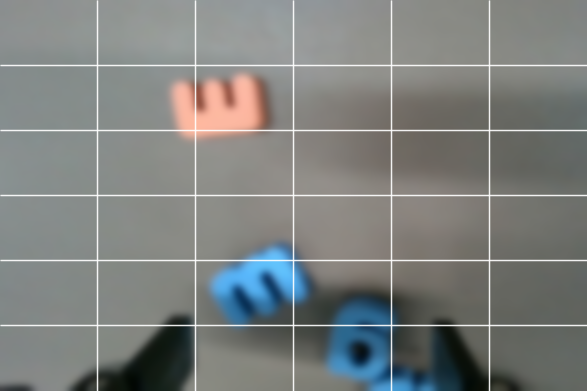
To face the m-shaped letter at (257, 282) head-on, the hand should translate 2.1 centimetres to the left and 2.4 centimetres up.
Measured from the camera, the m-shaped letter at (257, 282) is 15.9 centimetres away.
